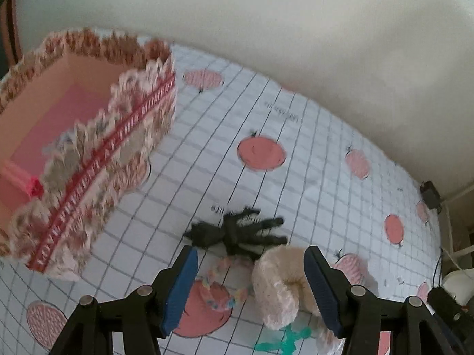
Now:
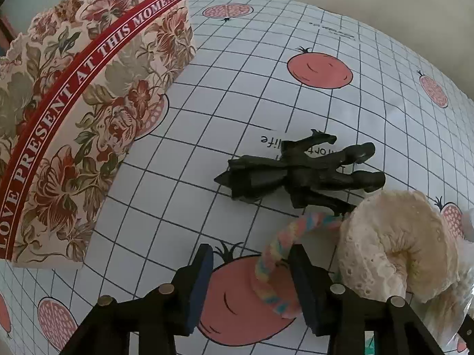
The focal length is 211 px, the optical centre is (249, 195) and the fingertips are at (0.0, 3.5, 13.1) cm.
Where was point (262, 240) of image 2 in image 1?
[207, 271]
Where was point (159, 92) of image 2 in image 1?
[144, 158]
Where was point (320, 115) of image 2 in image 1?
[253, 193]
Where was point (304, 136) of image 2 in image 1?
[238, 211]
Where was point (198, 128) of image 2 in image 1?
[170, 193]
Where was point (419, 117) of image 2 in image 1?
[333, 190]
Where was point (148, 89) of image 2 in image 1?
[139, 157]
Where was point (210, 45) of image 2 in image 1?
[184, 118]
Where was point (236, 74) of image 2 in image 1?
[200, 152]
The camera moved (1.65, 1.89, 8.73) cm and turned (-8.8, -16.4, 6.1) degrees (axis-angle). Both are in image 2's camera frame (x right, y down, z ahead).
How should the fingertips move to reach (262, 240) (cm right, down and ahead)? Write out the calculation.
Match in image 1: (207, 271)
Lens distortion: too large to triangulate
Depth by eye ≈ 13.3 cm
Right of the camera = (x - centre x) · depth / focal length = (262 - 249) · 13.3 / 211 = 0.8 cm
Down from the camera = (y - centre y) · depth / focal length = (240 - 195) · 13.3 / 211 = 2.8 cm
Offset = (right, down, depth) - fingertips = (0.8, 2.8, 13.3) - (0.0, 3.5, 13.1) = (0.8, -0.7, 0.2) cm
Between the fingers? yes
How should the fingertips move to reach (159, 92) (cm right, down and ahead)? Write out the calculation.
Match in image 1: (144, 158)
Lens distortion: large, but it has little effect on this depth
Without the rotation = (144, 158) rotated by (8.8, 16.4, -6.1) degrees = (205, 136)
Shift in x = 205 - 159 = 46 px
Pixels from centre = 205 - 249 = -44 px
Depth = (focal length · move right - pixels from centre · move ahead) / shift = (211 · 1.65 - (-44) · 8.73) / 46 = (348.15 - (-384.12)) / 46 = 732.27 / 46 = 15.9 cm
Right of the camera ≈ -8.0 cm
Down from the camera ≈ -9.1 cm
Offset = (right, down, depth) - fingertips = (-8.0, -9.1, 15.9) - (0.0, 3.5, 13.1) = (-8.0, -12.6, 2.8) cm
Between the fingers? no
